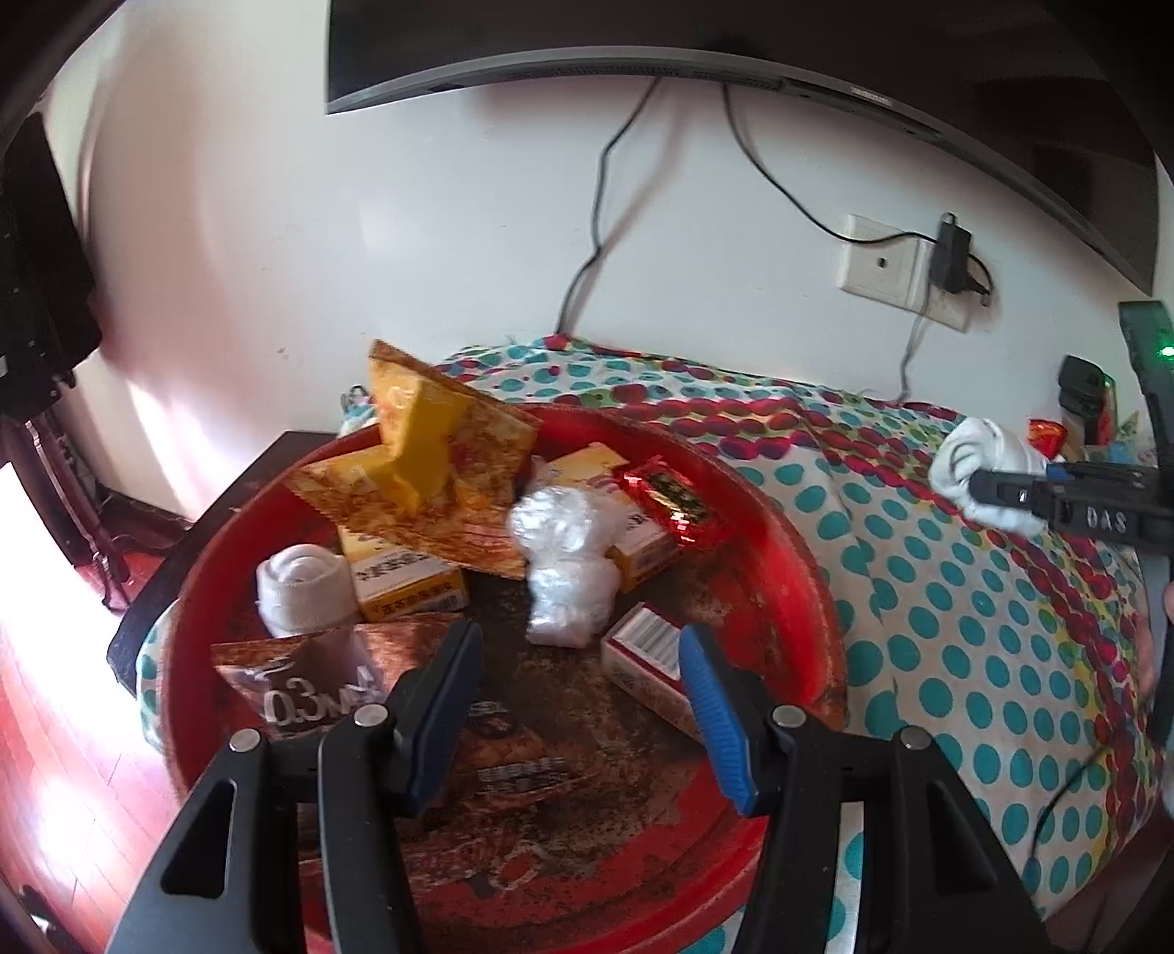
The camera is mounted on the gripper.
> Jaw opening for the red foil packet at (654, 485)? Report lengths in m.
Close to 0.025 metres.
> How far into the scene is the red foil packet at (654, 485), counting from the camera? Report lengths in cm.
The depth is 22.1 centimetres.
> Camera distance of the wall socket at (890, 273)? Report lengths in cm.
33.7 centimetres or so.
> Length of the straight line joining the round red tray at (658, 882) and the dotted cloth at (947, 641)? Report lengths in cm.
Best guess: 21.4 centimetres.
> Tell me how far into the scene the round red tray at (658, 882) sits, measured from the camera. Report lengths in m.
Roughly 0.121 metres.
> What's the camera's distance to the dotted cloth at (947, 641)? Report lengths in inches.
Estimated at 7.7 inches.
